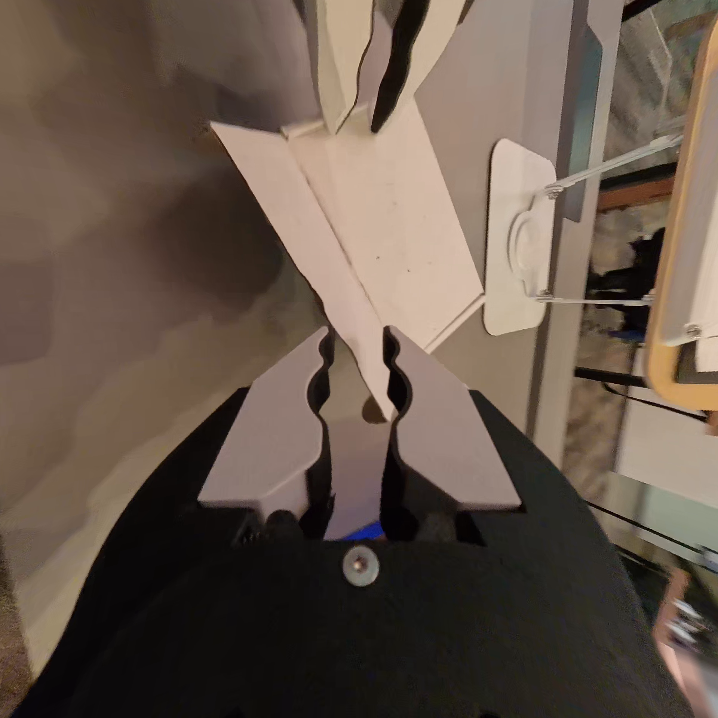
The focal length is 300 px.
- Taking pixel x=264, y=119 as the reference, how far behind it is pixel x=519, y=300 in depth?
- roughly 22.4 centimetres
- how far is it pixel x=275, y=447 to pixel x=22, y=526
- roughly 17.9 centimetres
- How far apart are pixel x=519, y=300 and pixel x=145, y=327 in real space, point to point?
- roughly 42.7 centimetres
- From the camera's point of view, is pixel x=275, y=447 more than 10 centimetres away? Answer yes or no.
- no
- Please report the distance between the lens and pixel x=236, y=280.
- roughly 19.7 centimetres
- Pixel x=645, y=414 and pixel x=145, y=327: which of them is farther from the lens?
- pixel x=645, y=414
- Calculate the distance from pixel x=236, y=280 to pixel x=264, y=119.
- roughly 10.5 centimetres
